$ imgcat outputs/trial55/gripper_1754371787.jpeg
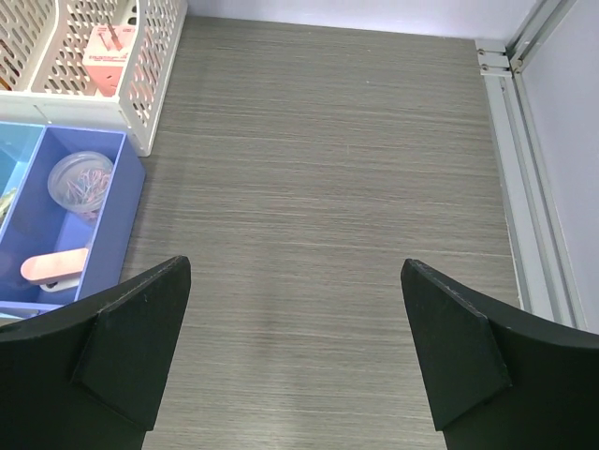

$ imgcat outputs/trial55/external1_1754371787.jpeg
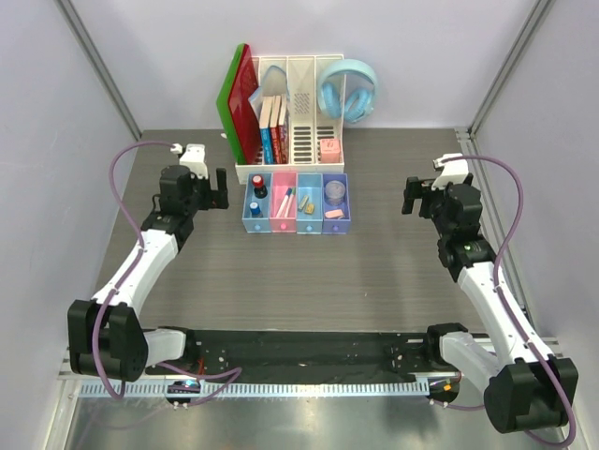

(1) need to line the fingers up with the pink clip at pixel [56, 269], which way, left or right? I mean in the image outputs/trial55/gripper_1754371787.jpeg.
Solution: left
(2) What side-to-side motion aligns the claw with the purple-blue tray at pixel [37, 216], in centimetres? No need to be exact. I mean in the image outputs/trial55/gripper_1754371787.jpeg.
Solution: 24 cm to the left
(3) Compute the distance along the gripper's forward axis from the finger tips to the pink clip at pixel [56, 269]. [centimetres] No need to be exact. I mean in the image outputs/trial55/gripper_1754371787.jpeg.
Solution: 9 cm
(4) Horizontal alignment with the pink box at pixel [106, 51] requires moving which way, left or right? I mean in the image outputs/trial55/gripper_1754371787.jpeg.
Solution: left
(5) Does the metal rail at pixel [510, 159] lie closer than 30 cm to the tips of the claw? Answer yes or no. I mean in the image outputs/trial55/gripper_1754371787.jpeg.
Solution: no
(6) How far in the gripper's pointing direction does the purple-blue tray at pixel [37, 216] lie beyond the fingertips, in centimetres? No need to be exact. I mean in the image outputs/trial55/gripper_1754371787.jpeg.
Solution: 14 cm
